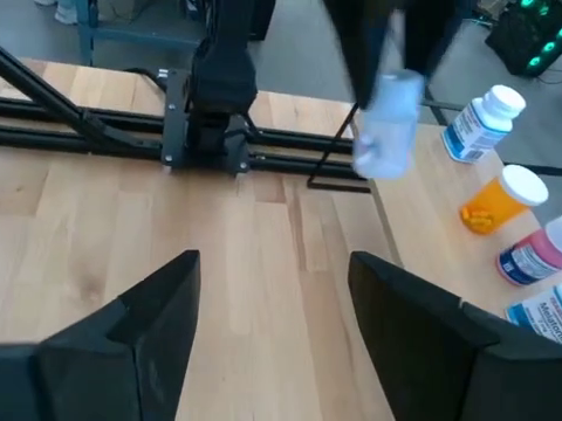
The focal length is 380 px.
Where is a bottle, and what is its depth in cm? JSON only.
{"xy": [377, 147], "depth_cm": 22.4}
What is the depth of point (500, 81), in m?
2.451
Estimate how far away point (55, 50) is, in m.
1.797
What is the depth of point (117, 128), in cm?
56.4
